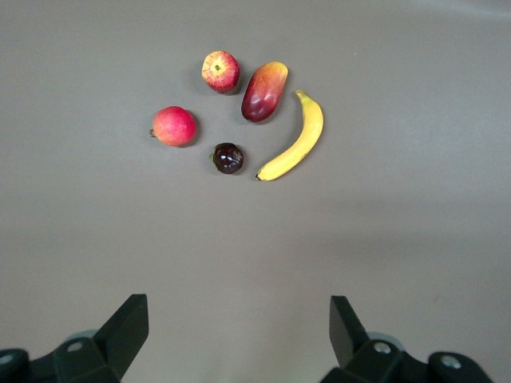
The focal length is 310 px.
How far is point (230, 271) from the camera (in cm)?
66.5
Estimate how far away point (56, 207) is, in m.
0.669
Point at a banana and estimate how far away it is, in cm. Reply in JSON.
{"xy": [288, 159], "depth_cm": 59.0}
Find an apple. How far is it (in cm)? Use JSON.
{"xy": [220, 67], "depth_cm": 55.5}
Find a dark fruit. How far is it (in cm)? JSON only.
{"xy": [227, 155], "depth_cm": 58.3}
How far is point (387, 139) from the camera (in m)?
0.612
